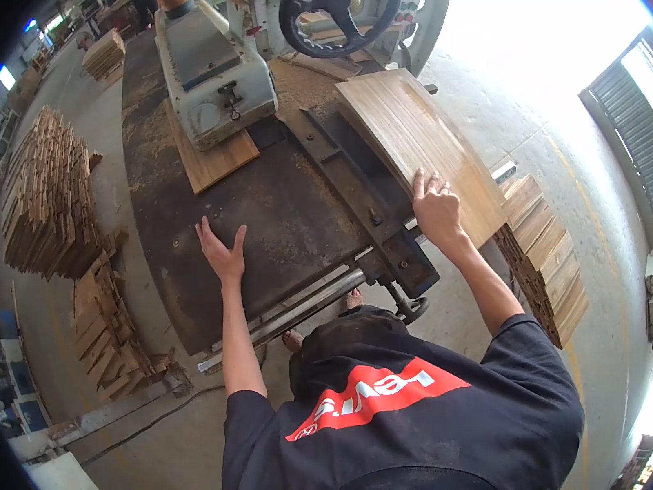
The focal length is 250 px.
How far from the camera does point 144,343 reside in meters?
1.198

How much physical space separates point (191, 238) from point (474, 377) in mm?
681

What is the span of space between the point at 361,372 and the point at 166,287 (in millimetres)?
554

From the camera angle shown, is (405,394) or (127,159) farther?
(127,159)

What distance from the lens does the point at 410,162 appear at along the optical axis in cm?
49.8

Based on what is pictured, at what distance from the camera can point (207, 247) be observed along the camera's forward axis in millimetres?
549

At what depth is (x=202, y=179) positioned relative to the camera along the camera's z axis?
61.5cm

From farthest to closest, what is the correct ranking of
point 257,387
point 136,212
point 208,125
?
point 136,212, point 208,125, point 257,387

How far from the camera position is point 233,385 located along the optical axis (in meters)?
0.367

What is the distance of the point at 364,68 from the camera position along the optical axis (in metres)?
0.752

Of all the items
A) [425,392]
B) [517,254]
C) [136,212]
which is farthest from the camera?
[517,254]

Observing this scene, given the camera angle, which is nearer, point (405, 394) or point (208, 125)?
point (405, 394)

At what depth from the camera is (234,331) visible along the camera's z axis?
456mm

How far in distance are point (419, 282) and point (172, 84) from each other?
80.0cm

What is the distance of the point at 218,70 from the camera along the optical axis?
17.13 inches

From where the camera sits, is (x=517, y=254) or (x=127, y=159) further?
(x=517, y=254)

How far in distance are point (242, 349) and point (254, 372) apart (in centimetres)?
5.1

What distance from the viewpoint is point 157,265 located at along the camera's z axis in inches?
22.94

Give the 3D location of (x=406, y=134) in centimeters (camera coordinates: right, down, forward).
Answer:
(18.2, -25.9, 52.3)

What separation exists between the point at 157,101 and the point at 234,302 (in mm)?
852

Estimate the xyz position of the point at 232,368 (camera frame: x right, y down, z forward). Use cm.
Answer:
(-17.5, 22.3, 39.4)

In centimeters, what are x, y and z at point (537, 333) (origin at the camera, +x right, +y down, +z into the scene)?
(29.3, 12.3, 23.9)

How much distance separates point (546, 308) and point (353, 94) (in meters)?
1.696
